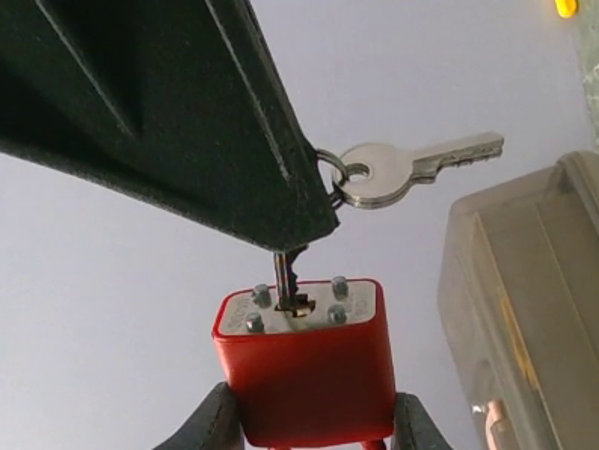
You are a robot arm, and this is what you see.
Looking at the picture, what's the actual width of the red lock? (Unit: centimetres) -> 3.2
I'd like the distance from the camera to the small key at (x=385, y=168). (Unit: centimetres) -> 12.2
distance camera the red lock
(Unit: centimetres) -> 12.6
